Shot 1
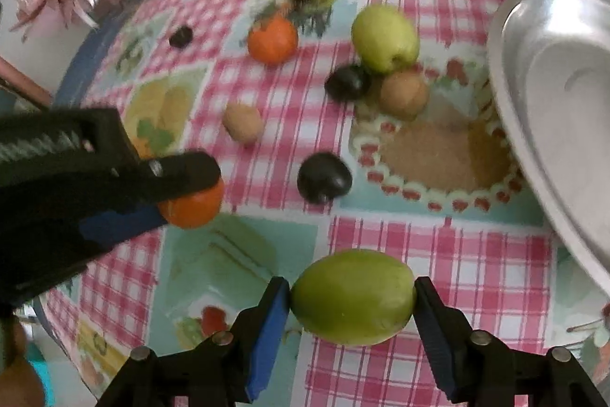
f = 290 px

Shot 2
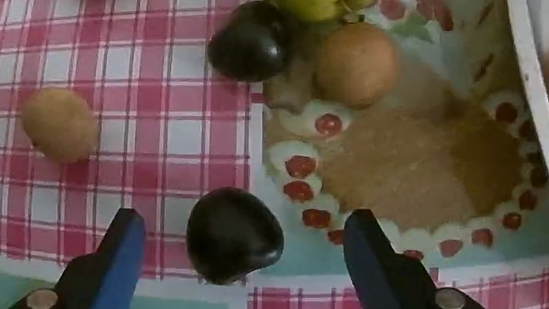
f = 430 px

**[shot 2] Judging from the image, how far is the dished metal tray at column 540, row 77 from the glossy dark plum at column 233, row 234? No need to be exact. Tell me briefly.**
Roughly 10 centimetres in a straight line.

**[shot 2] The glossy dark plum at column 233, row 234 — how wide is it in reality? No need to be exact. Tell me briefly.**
Approximately 3 centimetres.

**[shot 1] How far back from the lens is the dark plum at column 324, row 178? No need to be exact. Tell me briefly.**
About 14 centimetres from the camera.

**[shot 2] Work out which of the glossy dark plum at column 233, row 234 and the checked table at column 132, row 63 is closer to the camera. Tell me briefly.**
Should be the glossy dark plum.

